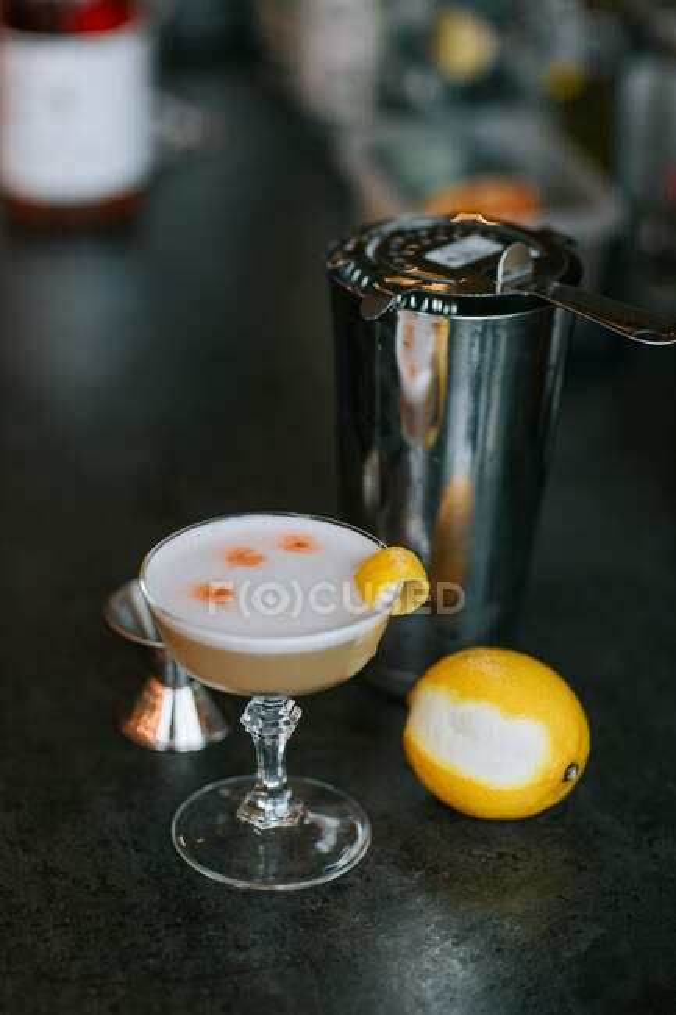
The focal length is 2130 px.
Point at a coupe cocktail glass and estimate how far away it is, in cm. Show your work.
Location: (272, 658)
Opposite edges: (259, 514), (278, 889)
Size in pixels = √((278 − 259)² + (889 − 514)²) = 375 px
Actual size ≈ 14.0 cm
Depth = focal length × actual size ÷ size in pixels = 2130 × 14.0 ÷ 375 = 79.5 cm
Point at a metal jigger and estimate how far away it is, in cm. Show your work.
Location: (164, 684)
Opposite edges: (117, 589), (192, 750)
Size in pixels = √((192 − 117)² + (750 − 589)²) = 178 px
Actual size ≈ 7.3 cm
Depth = focal length × actual size ÷ size in pixels = 2130 × 7.3 ÷ 178 = 87.4 cm
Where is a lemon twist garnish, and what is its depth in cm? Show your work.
Location: (392, 578)
Opposite edges: (359, 567), (428, 592)
Size in pixels = √((428 − 359)² + (592 − 567)²) = 73 px
Actual size ≈ 2.7 cm
Depth = focal length × actual size ÷ size in pixels = 2130 × 2.7 ÷ 73 = 78.8 cm
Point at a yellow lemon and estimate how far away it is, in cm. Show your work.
Location: (495, 733)
Opposite edges: (409, 698), (583, 769)
Size in pixels = √((583 − 409)² + (769 − 698)²) = 188 px
Actual size ≈ 7.1 cm
Depth = focal length × actual size ÷ size in pixels = 2130 × 7.1 ÷ 188 = 80.4 cm
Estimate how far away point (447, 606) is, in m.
0.90
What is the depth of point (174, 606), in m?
0.77
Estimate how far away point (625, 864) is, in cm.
80.9
